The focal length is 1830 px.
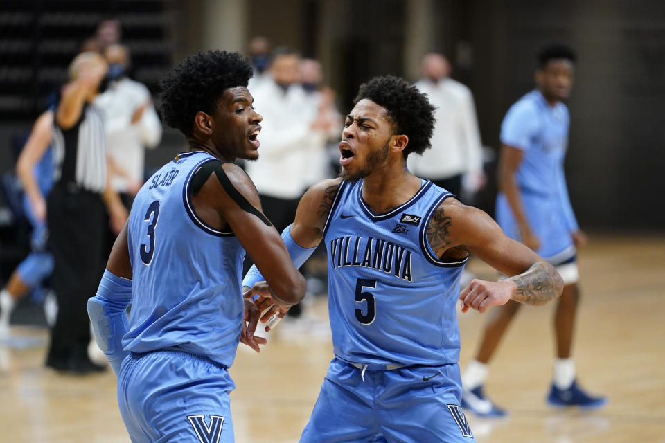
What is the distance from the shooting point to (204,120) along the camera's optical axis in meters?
5.64

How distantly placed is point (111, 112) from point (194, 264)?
10364mm

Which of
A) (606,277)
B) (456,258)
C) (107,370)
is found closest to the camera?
(456,258)

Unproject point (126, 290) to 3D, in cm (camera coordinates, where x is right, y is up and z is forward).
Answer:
(-68, -23, 603)

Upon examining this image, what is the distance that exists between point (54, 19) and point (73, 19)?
0.31m

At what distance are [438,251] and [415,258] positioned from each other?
0.26ft

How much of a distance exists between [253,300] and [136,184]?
928 centimetres

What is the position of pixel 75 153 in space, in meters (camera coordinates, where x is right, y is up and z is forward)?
(-1.77, 0.47, 12.57)

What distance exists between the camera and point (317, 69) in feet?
71.5

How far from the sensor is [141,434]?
214 inches

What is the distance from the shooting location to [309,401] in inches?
441

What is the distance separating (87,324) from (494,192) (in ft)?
53.9

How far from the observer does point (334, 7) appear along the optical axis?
2972 cm

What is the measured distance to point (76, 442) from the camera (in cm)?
967

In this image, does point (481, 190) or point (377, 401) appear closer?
point (377, 401)

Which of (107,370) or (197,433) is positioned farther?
(107,370)

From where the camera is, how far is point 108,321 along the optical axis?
19.8 ft

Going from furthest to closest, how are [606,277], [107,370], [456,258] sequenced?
[606,277] → [107,370] → [456,258]

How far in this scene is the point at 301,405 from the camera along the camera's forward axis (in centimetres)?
1103

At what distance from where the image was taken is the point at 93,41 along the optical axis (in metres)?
18.0

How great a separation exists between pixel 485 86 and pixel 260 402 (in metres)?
20.2

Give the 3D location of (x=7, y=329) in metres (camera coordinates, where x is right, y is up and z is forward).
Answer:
(-2.75, -0.92, 15.46)

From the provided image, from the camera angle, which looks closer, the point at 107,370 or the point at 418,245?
the point at 418,245
